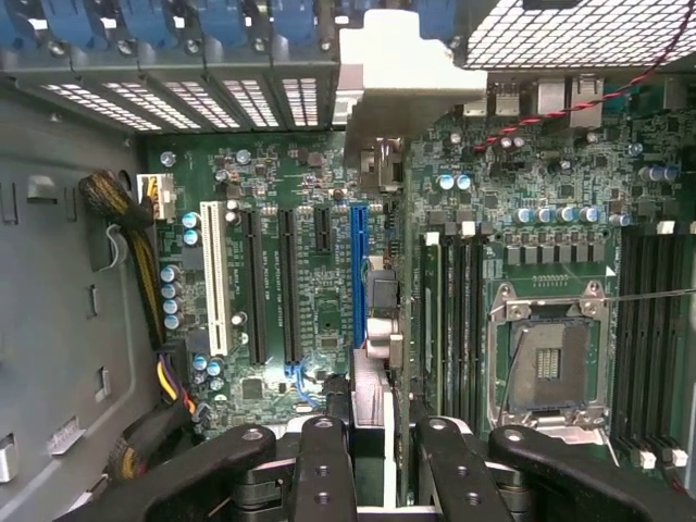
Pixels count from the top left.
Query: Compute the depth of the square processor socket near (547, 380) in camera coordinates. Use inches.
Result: 10.4 in
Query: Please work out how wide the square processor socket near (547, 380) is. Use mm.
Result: 44 mm
